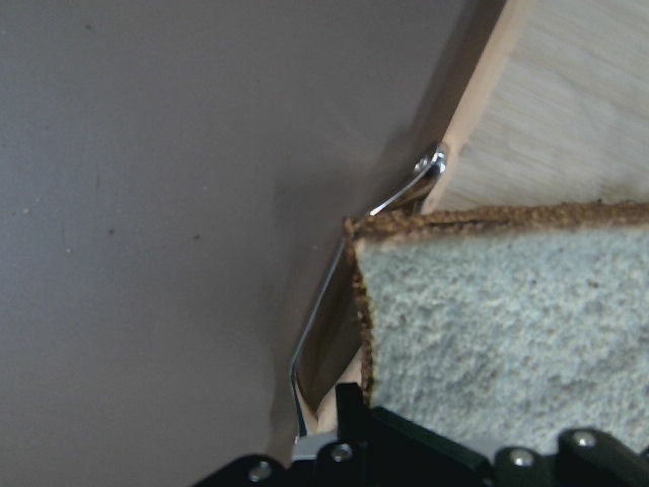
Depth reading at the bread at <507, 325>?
5.3 in

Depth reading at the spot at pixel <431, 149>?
5.5 in

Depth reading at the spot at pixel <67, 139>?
5.4 in

